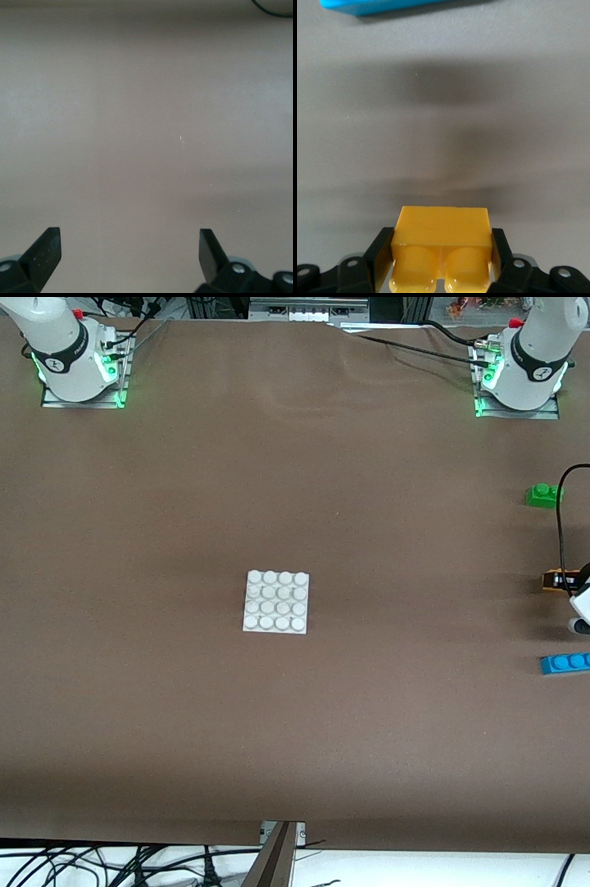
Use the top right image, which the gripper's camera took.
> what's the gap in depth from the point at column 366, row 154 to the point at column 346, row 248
4.3cm
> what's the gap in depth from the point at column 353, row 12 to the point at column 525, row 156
4.8cm
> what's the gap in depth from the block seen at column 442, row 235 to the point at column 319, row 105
2.7cm
